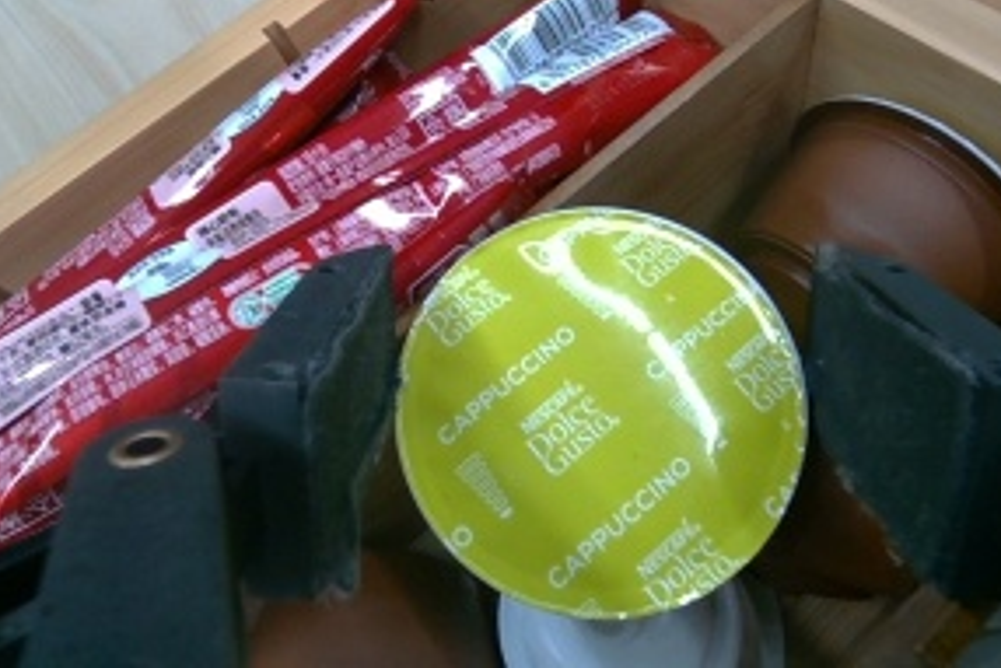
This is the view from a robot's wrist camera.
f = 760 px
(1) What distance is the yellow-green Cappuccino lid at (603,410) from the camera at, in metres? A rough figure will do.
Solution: 0.09 m
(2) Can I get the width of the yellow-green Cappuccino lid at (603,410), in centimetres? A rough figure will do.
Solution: 5 cm
